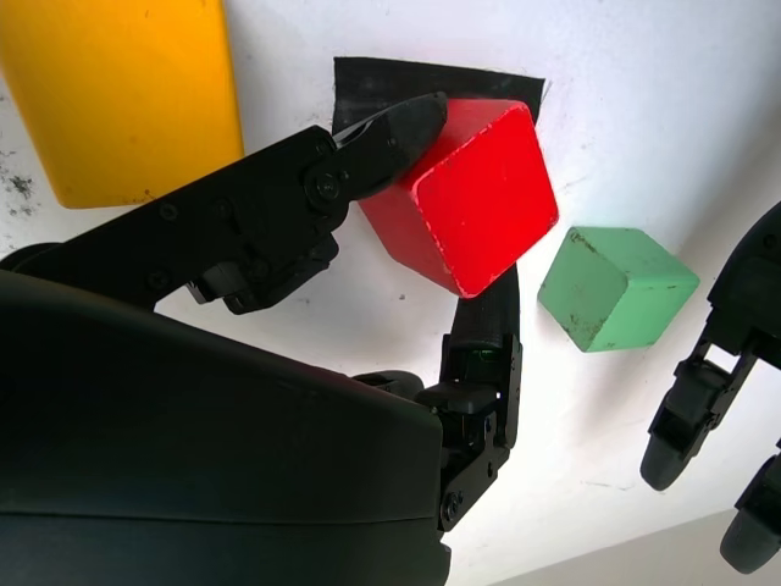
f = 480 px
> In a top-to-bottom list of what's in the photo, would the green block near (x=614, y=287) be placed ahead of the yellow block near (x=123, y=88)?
No
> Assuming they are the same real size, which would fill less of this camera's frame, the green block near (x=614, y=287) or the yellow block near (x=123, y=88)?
The green block
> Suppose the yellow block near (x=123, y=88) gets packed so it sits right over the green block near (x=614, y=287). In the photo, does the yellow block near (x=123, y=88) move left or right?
Right
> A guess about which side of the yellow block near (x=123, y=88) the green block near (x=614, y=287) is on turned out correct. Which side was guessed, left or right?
Right
